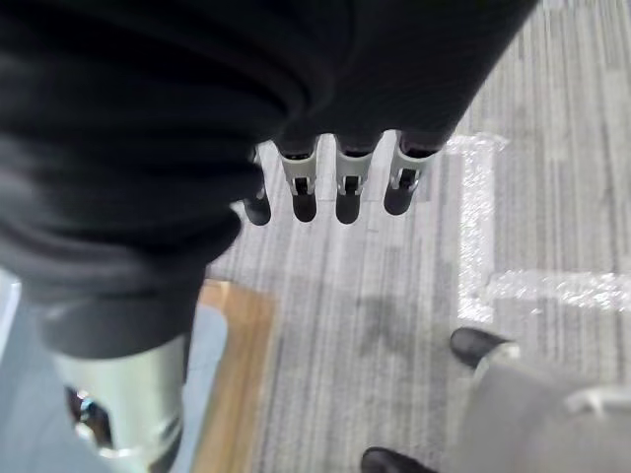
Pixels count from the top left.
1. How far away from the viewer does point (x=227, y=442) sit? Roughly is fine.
Roughly 55 centimetres
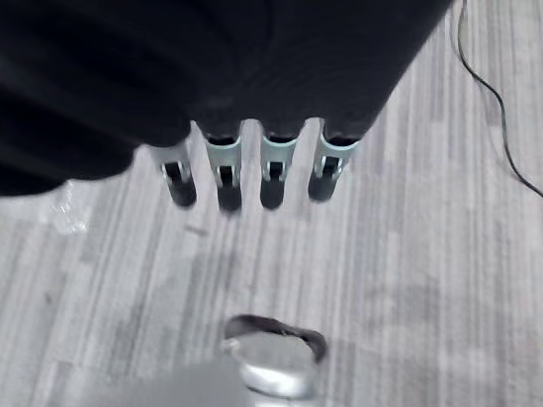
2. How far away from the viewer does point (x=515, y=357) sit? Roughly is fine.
Roughly 55 centimetres
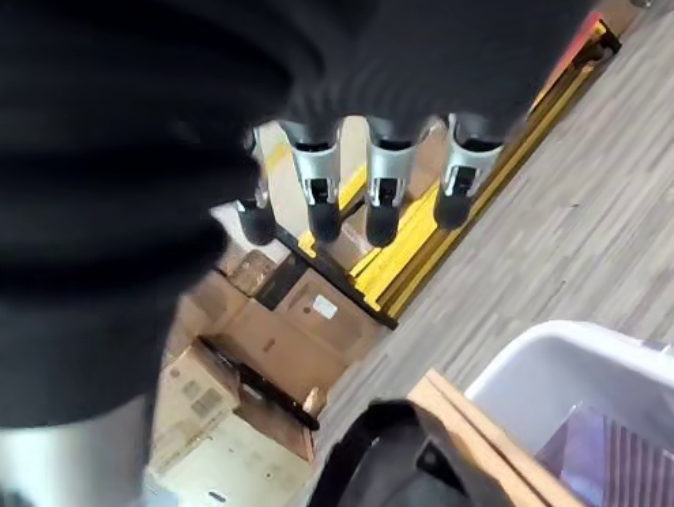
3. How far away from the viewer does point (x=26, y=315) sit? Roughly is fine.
Roughly 7 centimetres
